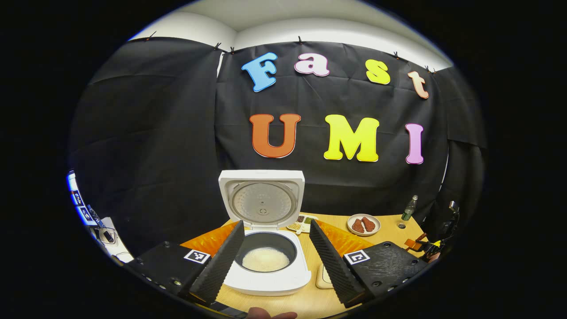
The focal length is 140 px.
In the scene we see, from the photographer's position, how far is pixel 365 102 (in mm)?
661

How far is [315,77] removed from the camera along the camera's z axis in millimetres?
703

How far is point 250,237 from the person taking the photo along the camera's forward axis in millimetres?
389

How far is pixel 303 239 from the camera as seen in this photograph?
522 mm

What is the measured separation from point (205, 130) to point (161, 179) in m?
0.441

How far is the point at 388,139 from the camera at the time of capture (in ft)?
2.138

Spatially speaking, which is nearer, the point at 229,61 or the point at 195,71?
the point at 195,71

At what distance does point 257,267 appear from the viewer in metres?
0.315

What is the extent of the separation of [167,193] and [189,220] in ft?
0.861

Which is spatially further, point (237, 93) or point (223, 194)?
point (237, 93)

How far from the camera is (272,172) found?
364 millimetres

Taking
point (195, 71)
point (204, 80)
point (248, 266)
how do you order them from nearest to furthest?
point (248, 266), point (195, 71), point (204, 80)

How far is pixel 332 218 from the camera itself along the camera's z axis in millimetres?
661

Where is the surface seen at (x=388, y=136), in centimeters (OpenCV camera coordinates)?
(62.2, -16.6, 64.8)

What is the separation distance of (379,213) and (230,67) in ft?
5.181

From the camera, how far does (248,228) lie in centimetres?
43.0

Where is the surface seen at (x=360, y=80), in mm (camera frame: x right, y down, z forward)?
(472, -553, 627)

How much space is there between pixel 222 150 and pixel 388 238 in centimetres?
115.7

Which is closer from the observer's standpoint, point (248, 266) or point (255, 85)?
point (248, 266)

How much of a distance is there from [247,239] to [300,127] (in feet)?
2.258

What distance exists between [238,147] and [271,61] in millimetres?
708

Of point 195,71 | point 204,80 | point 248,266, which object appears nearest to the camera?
point 248,266

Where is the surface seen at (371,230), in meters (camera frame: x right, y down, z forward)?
(0.426, 0.379, 0.504)
